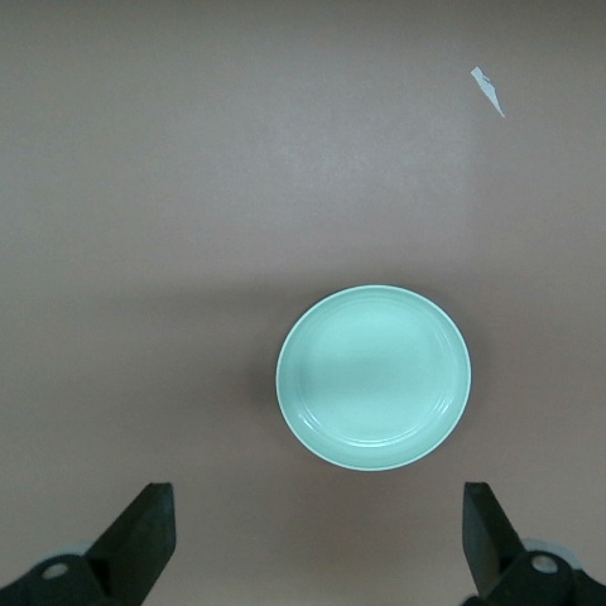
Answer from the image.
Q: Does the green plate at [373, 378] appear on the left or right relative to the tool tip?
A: Right.
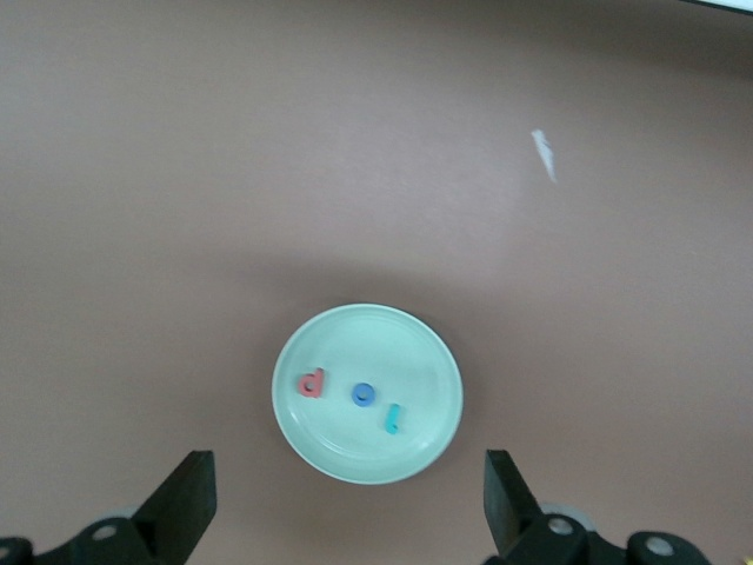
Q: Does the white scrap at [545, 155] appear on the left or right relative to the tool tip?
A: Right.
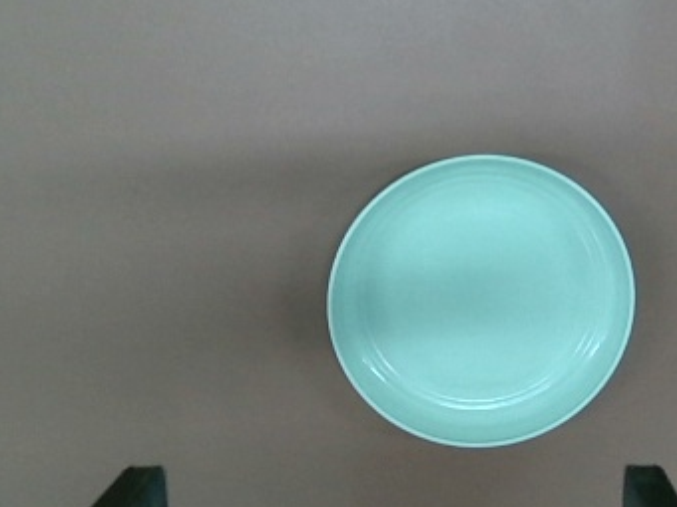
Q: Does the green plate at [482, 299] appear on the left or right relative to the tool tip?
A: Right.
